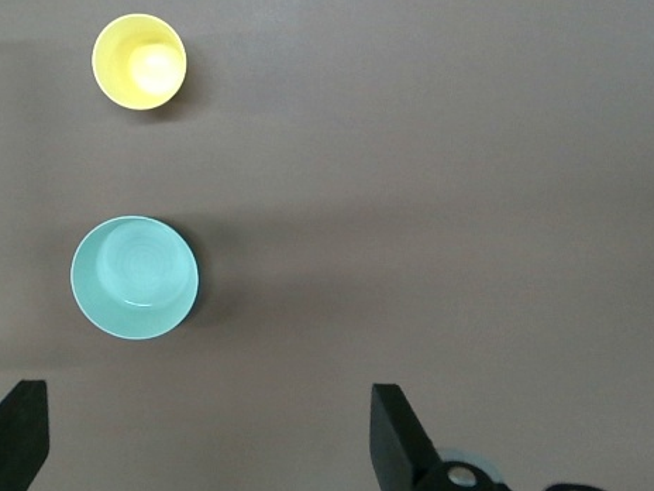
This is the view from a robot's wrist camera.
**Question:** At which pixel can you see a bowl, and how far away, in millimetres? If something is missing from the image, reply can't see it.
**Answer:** x=134, y=277, 561 mm

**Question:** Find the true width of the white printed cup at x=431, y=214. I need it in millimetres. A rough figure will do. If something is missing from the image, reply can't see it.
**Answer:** can't see it

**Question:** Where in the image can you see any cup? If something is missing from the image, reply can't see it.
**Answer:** x=140, y=64

